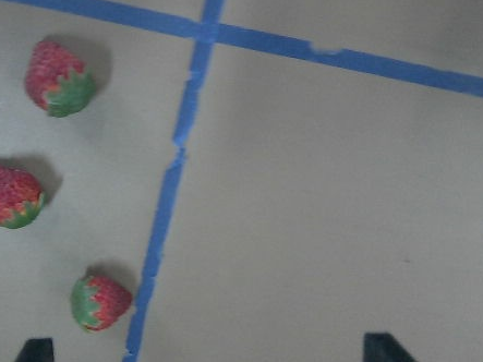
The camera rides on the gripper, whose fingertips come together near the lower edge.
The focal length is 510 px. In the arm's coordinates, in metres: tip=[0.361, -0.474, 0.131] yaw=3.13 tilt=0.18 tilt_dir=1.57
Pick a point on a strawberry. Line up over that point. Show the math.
Strawberry: pixel (60, 84)
Where the gripper would land: (189, 200)
Gap right in the image: about -0.061 m
Gap up in the image: about 0.072 m
Image right, in the arm's axes = (cos(yaw), sin(yaw)) = (cos(3.13), sin(3.13)) = (-1.000, 0.012)
Image up, in the arm's axes = (-sin(yaw), cos(yaw)) = (-0.012, -1.000)
Move = gap right * image right + gap up * image up = -0.061 * (-1.000, 0.012) + 0.072 * (-0.012, -1.000) = (0.060, -0.073) m
Goal = tip + move = (0.361, -0.474) + (0.060, -0.073) = (0.421, -0.547) m
Length of the move = sqrt(0.060^2 + (-0.073)^2) = 0.094 m
Lined up before the move (within 0.02 m)? 0.094 >= 0.02, so no
